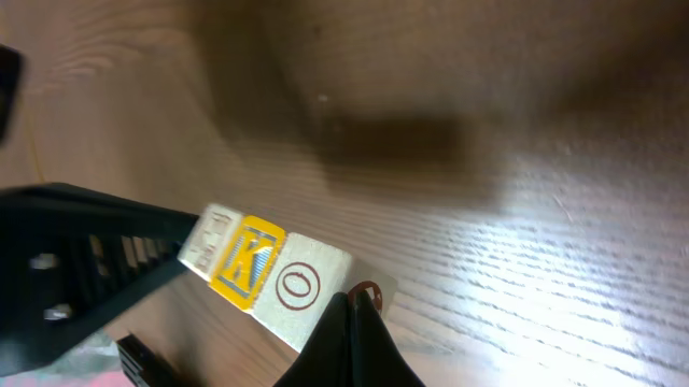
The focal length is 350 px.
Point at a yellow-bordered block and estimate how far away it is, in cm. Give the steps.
Location: (248, 261)
Endpoints: (227, 298), (268, 221)
Apparent size = √((268 − 227)² + (298 − 221)²) = 87 px
True size ≈ 3.3 cm
Distance = focal length × true size ÷ apparent size = 350 × 3.3 ÷ 87 = 13.3 cm
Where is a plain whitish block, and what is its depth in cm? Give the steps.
Location: (219, 221)
Endpoints: (192, 270), (226, 208)
Apparent size = √((226 − 192)² + (270 − 208)²) = 71 px
True size ≈ 3.0 cm
Distance = focal length × true size ÷ apparent size = 350 × 3.0 ÷ 71 = 14.8 cm
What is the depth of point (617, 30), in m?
0.107
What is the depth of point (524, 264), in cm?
14.0
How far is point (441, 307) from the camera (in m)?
0.171
